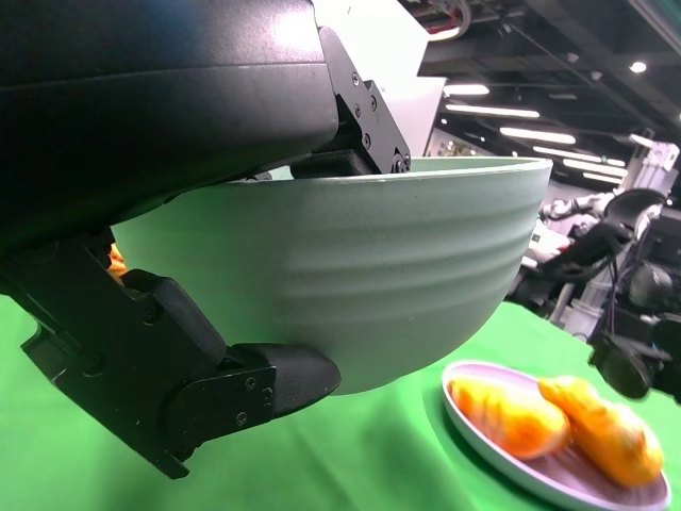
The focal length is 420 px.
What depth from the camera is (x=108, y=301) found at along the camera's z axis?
0.217ft

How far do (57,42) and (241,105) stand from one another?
0.89 inches

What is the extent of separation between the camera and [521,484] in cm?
30.9

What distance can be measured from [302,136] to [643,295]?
0.299 meters

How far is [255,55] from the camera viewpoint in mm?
63

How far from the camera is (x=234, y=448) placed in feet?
0.865

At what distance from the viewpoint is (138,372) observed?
71mm

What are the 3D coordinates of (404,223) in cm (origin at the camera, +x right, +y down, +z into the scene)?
(1.3, -0.7, 9.4)

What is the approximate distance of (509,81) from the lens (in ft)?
15.203

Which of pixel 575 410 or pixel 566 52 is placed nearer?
pixel 575 410

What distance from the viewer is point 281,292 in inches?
3.91

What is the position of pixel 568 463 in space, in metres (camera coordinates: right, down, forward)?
(0.189, 0.177, 0.352)

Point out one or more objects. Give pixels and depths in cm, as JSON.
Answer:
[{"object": "plate", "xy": [532, 468], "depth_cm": 33.2}, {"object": "bowl", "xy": [372, 277], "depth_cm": 9.9}]

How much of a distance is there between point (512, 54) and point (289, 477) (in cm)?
495.5

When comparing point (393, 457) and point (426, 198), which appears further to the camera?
point (393, 457)

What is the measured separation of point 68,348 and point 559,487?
1.106 ft

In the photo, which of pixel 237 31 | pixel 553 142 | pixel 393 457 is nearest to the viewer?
pixel 237 31

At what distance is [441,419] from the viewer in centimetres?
36.5
